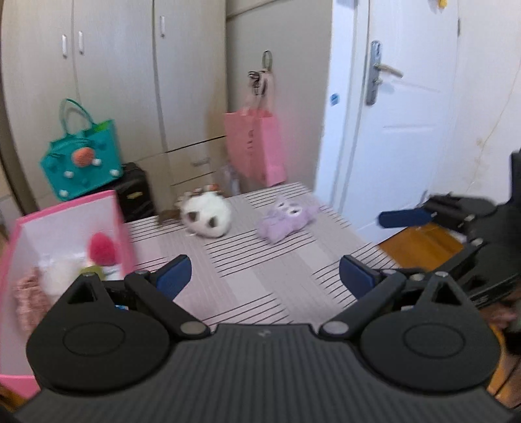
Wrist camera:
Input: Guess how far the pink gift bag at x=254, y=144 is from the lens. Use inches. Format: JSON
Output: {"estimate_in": 35.8}
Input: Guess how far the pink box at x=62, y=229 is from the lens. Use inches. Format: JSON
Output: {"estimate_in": 12.3}
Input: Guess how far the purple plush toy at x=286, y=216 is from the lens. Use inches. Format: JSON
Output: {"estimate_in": 17.0}
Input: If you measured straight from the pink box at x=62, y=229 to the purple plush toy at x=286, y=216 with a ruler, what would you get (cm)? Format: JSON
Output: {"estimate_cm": 40.7}
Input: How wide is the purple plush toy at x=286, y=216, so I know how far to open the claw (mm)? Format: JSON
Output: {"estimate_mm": 67}
